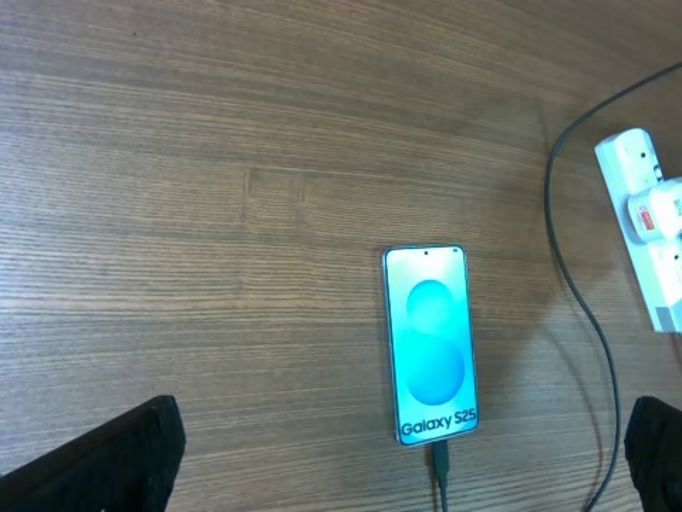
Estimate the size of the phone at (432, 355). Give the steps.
Actual size ≈ 14.5 cm
Edges: (423, 246), (439, 438)
Size in the image = sqrt((439 - 423)^2 + (438 - 246)^2) = 193 px
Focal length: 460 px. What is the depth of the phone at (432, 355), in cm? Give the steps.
Depth = focal length * actual size / size in the image = 460 * 14.5 / 193 = 34.6 cm
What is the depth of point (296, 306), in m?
0.317
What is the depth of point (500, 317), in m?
0.391
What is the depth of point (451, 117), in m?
0.387
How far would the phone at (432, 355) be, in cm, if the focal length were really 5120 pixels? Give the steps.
Depth = focal length * actual size / size in the image = 5120 * 14.5 / 193 = 384.7 cm
